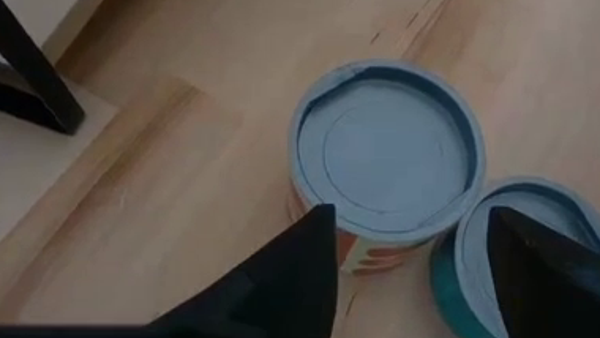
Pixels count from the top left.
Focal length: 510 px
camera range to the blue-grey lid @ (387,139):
0.18 m.
